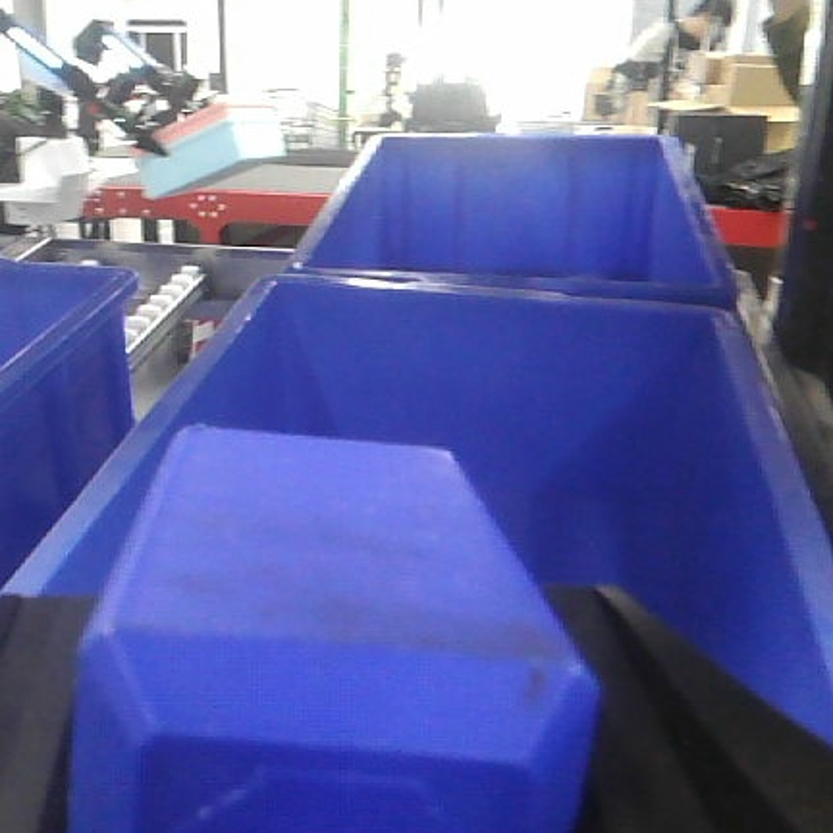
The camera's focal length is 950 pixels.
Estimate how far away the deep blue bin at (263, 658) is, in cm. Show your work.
Actual size ≈ 3.8 cm
Edges: (81, 658), (579, 658)
Size in pixels = 579 − 81 = 498 px
Depth = focal length × actual size / size in pixels = 950 × 3.8 / 498 = 7.2 cm
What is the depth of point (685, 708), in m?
0.09
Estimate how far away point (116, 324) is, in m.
0.73
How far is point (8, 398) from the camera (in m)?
0.60
